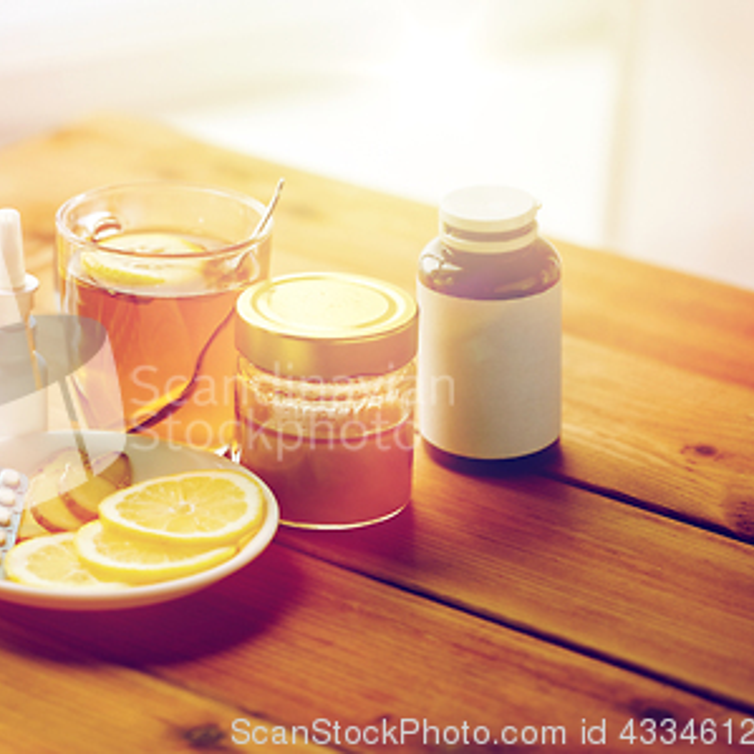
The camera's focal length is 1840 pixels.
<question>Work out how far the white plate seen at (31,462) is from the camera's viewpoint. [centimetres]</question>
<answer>74.2 centimetres</answer>
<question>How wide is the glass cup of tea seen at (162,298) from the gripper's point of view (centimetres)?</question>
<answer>8.4 centimetres</answer>
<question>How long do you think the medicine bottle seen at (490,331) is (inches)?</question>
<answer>4.4 inches</answer>
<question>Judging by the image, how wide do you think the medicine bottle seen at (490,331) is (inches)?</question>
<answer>2.1 inches</answer>
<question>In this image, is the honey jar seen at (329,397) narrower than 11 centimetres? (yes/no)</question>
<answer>yes</answer>
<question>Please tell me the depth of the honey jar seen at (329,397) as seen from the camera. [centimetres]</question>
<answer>70.3 centimetres</answer>
